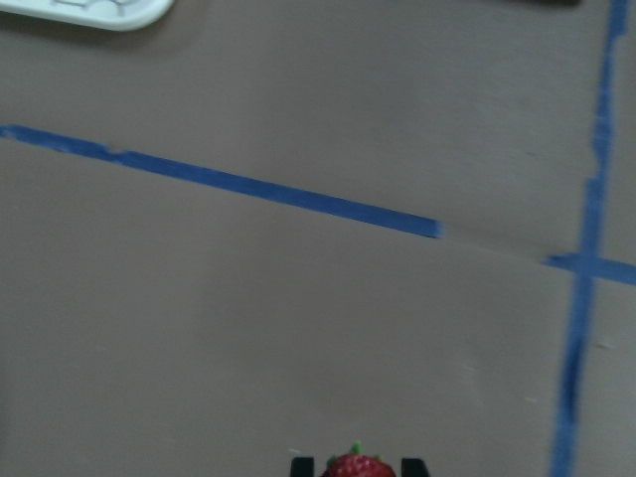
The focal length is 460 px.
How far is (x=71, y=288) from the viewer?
0.837 feet

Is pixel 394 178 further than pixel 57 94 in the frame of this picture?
No

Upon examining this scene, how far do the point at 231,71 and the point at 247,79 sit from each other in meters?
0.012

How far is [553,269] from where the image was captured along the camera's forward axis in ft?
0.752

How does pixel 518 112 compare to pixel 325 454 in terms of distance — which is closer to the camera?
pixel 325 454

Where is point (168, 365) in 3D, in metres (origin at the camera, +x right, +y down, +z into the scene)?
(-0.079, 0.067, 0.239)

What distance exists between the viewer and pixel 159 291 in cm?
24.9

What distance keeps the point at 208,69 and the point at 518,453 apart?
264mm

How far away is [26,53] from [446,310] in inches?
11.94

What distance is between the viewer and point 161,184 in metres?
0.262

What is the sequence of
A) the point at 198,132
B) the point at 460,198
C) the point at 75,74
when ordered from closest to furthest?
the point at 460,198 < the point at 198,132 < the point at 75,74

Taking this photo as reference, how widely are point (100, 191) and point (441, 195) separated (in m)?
0.193

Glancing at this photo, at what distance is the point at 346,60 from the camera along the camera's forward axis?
267 millimetres

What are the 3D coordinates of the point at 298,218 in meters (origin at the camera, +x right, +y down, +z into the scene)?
(-0.011, -0.010, 0.249)

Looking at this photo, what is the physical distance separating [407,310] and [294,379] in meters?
0.067

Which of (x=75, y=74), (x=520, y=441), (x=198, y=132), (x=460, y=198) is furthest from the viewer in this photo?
(x=75, y=74)

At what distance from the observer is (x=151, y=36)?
0.285m

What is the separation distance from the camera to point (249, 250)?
0.248 meters

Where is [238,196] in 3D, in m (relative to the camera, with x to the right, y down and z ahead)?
(-0.045, -0.023, 0.256)

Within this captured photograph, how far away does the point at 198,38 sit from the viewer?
28.1cm

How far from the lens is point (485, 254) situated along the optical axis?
0.769 ft

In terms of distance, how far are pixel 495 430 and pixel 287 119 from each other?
19.4 centimetres
